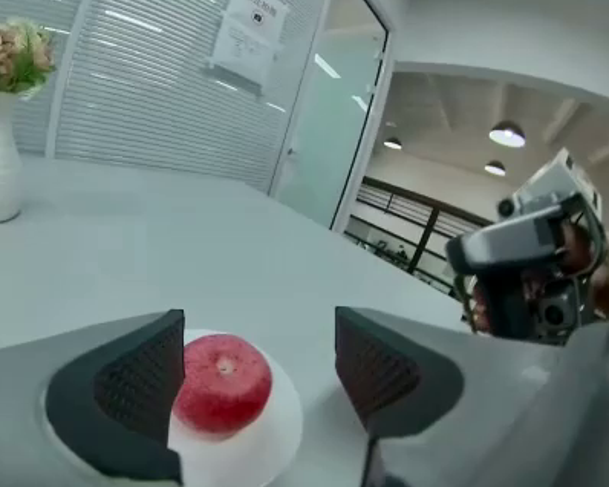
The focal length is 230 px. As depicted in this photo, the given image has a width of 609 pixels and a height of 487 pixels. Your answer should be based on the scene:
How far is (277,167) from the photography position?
1.298 m

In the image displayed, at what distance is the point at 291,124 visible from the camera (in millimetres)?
1216

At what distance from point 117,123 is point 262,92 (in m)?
0.705

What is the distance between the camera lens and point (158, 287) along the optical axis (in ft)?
0.872

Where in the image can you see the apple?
(224,382)

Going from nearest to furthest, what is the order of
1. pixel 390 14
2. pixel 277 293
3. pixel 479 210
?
pixel 277 293 < pixel 390 14 < pixel 479 210

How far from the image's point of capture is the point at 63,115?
1.446 feet

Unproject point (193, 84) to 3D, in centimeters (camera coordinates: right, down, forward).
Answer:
(-44.5, -64.2, 72.9)

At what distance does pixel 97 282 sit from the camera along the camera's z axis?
0.219 meters

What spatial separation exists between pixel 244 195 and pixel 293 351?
741 millimetres

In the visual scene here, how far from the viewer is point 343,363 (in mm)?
96

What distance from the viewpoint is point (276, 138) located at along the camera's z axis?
3.898 ft

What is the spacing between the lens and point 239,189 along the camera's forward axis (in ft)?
3.183

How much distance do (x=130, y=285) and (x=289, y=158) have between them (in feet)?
4.393

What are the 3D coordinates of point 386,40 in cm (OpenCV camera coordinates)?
(83.7, -180.6, 160.2)

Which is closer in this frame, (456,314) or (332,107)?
(456,314)

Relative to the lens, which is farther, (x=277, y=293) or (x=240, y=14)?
(x=240, y=14)

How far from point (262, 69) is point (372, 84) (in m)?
1.305

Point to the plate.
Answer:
(253,455)
